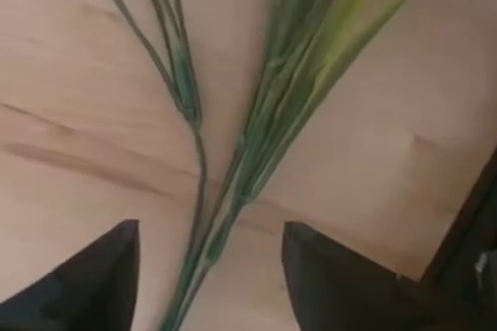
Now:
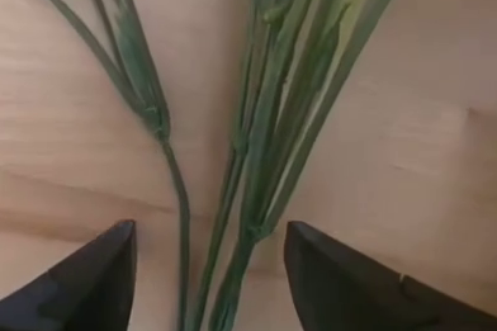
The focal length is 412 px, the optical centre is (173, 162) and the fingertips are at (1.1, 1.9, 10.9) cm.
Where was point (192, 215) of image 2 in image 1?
[207, 179]
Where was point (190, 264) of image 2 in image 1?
[202, 211]
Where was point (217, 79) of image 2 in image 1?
[237, 94]
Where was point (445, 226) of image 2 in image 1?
[384, 213]
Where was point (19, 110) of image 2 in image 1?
[103, 97]
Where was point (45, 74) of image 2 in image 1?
[124, 76]
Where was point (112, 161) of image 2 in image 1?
[158, 138]
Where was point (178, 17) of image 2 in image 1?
[218, 49]
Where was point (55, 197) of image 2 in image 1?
[117, 156]
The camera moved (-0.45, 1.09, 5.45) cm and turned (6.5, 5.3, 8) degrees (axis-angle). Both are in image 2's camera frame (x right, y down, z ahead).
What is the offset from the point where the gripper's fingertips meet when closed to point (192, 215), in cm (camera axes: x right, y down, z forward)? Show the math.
Same point in image 1: (207, 179)
Lens distortion: small
Corrected for the turn = (207, 179) rotated by (-6.5, -5.3, -8) degrees = (174, 224)
Disparity in x = 174 - 192 = -18 px
Pixels from centre = 174 - 173 = 1 px
Depth = (focal length * move right - pixels from centre * move ahead) / disparity = (412 * (-0.45) - 1 * 5.45) / (-18) = (-185.4 - 5.45) / (-18) = -190.85 / (-18) = 10.6 cm
Right of the camera = (x - centre x) * depth / focal length = (192 - 173) * 10.6 / 412 = 0.5 cm
Down from the camera = (y - centre y) * depth / focal length = (215 - 162) * 10.6 / 412 = 1.4 cm
From the fingertips = (right, down, depth) - fingertips = (0.5, 1.4, 10.6) - (1.1, 1.9, 10.9) = (-0.6, -0.5, -0.3) cm
Would closing now pinch that exact spot? yes
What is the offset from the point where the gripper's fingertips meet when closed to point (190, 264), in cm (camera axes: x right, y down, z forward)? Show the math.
Same point in image 1: (202, 211)
Lens distortion: small
Corrected for the turn = (202, 211) rotated by (-6.5, -5.3, -8) degrees = (174, 257)
Disparity in x = 174 - 190 = -16 px
Pixels from centre = 174 - 173 = 1 px
Depth = (focal length * move right - pixels from centre * move ahead) / disparity = (412 * (-0.45) - 1 * 5.45) / (-16) = (-185.4 - 5.45) / (-16) = -190.85 / (-16) = 11.9 cm
Right of the camera = (x - centre x) * depth / focal length = (190 - 173) * 11.9 / 412 = 0.5 cm
Down from the camera = (y - centre y) * depth / focal length = (264 - 162) * 11.9 / 412 = 2.9 cm
From the fingertips = (right, down, depth) - fingertips = (0.5, 2.9, 11.9) - (1.1, 1.9, 10.9) = (-0.6, 1.0, 1.0) cm
Would closing now pinch that exact spot? maybe
